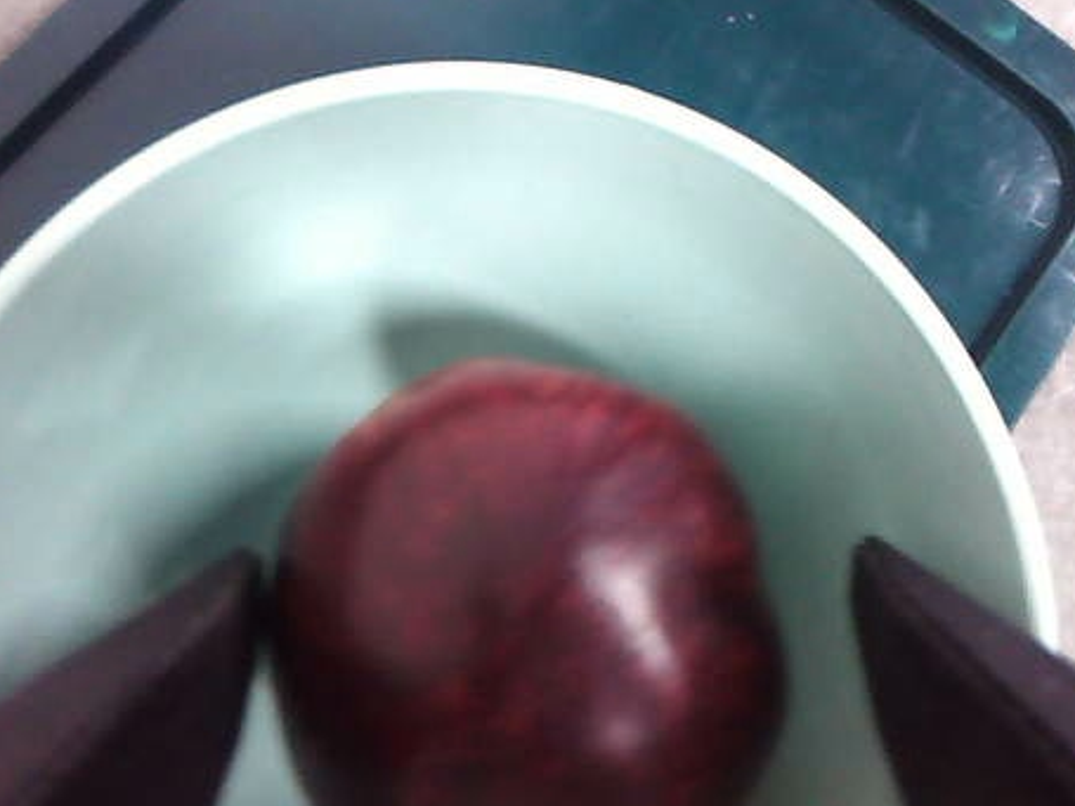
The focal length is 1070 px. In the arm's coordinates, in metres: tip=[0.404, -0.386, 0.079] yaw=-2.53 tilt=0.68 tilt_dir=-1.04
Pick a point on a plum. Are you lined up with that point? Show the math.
Plum: pixel (530, 622)
Where the gripper would land if it went straight down: (569, 573)
Gap right in the picture ~ -0.005 m
Gap up in the picture ~ -0.006 m
Picture right, in the arm's axes = (cos(yaw), sin(yaw)) = (cos(-2.53), sin(-2.53)) = (-0.819, -0.574)
Picture up, in the arm's axes = (-sin(yaw), cos(yaw)) = (0.574, -0.819)
Move = gap right * picture right + gap up * picture up = -0.005 * (-0.819, -0.574) + (-0.006) * (0.574, -0.819) = (0.001, 0.008) m
Goal = tip + move = (0.404, -0.386) + (0.001, 0.008) = (0.405, -0.378) m
Length of the move = sqrt(0.001**2 + 0.008**2) = 0.008 m
Lined up (within 0.02 m)? 0.008 < 0.02, so yes
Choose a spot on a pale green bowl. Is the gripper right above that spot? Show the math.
Pale green bowl: pixel (494, 218)
Where the gripper would land if it went straight down: (569, 573)
Gap right in the picture ~ -0.009 m
Gap up in the picture ~ 0.048 m
Picture right, in the arm's axes = (cos(yaw), sin(yaw)) = (cos(-2.53), sin(-2.53)) = (-0.819, -0.574)
Picture up, in the arm's axes = (-sin(yaw), cos(yaw)) = (0.574, -0.819)
Move = gap right * picture right + gap up * picture up = -0.009 * (-0.819, -0.574) + 0.048 * (0.574, -0.819) = (0.035, -0.034) m
Goal = tip + move = (0.404, -0.386) + (0.035, -0.034) = (0.439, -0.420) m
Length of the move = sqrt(0.035**2 + (-0.034)**2) = 0.049 m
Lined up (within 0.02 m)? 0.049 >= 0.02, so no
